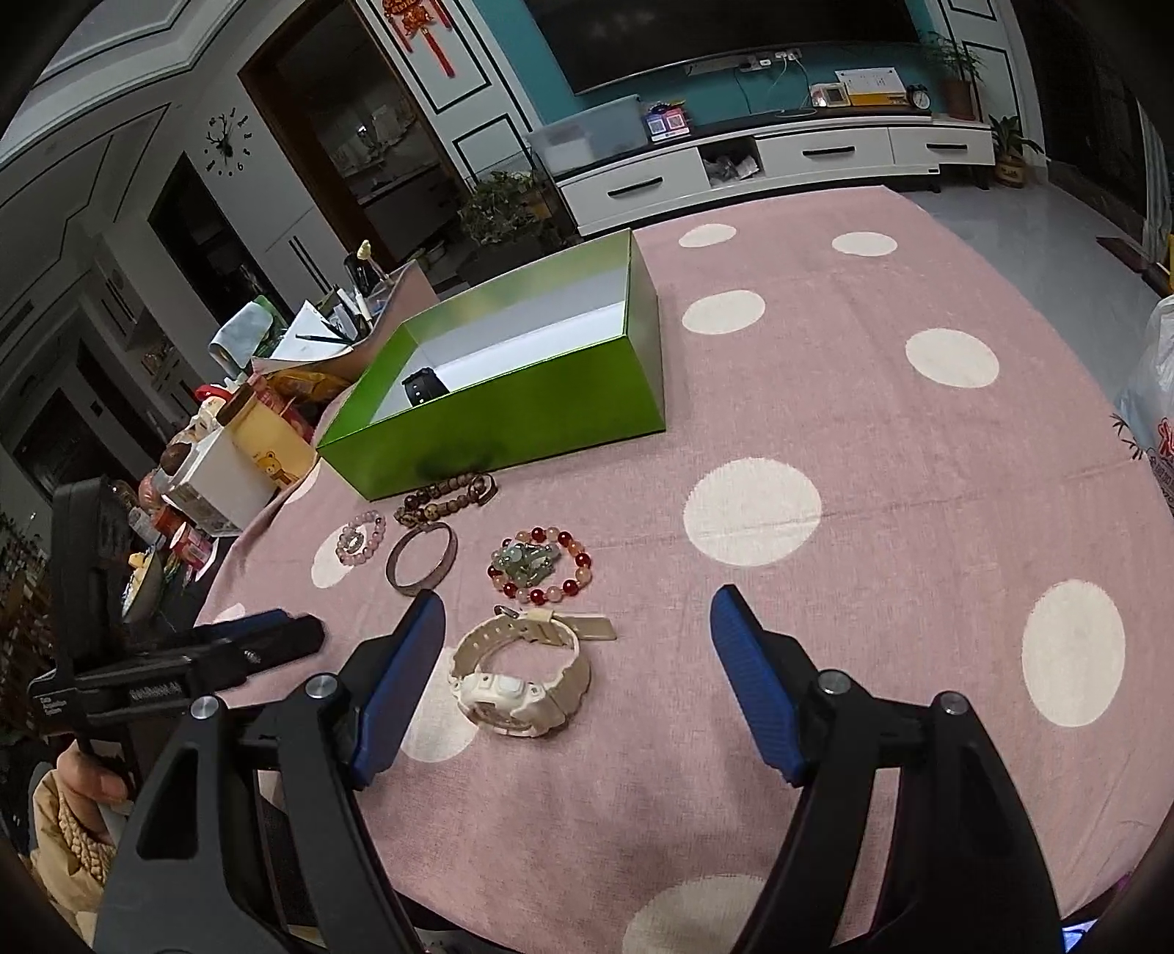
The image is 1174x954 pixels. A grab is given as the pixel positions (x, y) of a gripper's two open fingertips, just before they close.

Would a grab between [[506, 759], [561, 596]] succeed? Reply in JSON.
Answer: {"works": true}

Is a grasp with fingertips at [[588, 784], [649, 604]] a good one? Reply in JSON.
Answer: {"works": false, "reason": "misses"}

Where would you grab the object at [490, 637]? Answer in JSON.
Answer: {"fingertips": [[516, 757], [544, 598]]}

